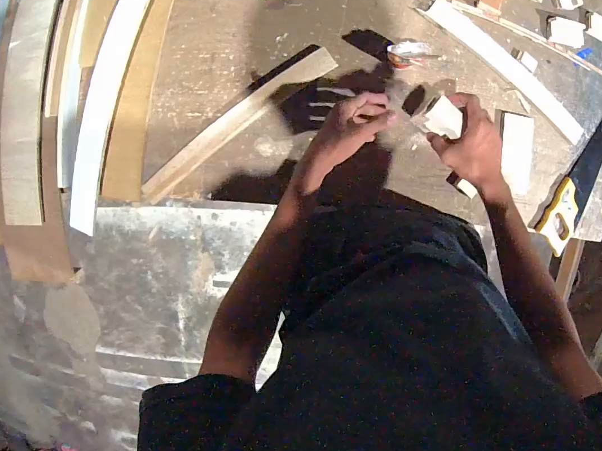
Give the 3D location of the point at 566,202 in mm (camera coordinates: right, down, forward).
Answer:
(525, -56, 552)

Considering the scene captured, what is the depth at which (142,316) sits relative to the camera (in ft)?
4.68

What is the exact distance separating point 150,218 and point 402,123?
1047 millimetres

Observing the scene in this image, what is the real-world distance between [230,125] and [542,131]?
58.0 cm

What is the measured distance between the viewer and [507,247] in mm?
375

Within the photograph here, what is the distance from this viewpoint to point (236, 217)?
135.2 cm

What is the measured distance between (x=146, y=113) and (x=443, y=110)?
481 millimetres

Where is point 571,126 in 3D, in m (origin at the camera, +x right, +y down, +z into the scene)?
(0.532, -0.215, 0.527)

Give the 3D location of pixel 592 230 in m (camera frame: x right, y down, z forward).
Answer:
(0.646, -0.001, 0.580)

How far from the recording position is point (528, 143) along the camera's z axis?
1.772 feet

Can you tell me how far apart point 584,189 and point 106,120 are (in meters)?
0.94

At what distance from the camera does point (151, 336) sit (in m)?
1.44

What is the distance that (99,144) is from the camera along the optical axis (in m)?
0.52

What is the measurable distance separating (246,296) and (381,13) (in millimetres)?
495

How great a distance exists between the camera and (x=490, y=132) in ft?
1.34

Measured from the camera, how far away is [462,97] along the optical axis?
1.461 ft

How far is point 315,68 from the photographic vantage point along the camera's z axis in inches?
20.71
